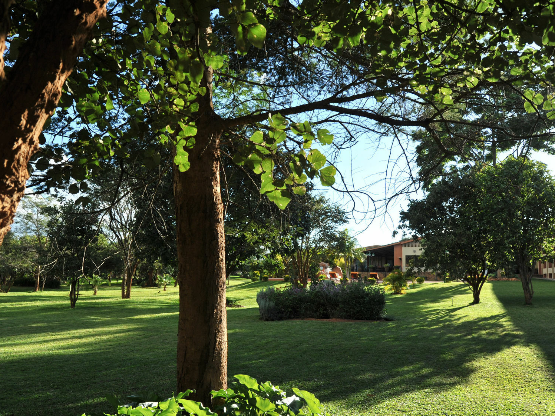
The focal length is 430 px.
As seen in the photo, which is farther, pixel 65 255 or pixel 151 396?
pixel 65 255

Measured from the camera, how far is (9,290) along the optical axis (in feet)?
115

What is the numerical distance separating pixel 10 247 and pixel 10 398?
30.7m

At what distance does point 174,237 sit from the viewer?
14.1 meters

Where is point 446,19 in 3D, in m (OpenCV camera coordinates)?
(1.40, -1.57, 3.69)

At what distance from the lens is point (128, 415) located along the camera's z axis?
2717 mm

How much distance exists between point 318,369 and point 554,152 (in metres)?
25.5

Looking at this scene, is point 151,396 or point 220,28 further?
point 220,28

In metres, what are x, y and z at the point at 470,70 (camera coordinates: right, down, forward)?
(1.61, -1.15, 3.71)

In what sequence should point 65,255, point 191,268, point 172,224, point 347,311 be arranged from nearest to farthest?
point 191,268 < point 65,255 < point 172,224 < point 347,311

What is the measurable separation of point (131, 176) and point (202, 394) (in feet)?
6.64

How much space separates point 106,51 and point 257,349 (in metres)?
7.48

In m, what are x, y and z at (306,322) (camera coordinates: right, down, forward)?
(0.94, 3.76, 14.30)

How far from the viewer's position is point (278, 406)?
2883 mm

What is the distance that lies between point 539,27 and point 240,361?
23.3 feet

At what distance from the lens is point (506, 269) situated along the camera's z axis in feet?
61.4

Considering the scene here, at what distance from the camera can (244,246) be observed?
53.3ft

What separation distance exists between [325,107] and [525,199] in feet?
57.3

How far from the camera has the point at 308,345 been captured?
10072 millimetres

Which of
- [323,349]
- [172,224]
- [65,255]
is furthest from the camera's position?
[172,224]

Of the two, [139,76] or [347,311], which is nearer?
[139,76]

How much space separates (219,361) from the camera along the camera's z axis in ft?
11.3

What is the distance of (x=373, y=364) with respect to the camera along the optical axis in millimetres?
8182
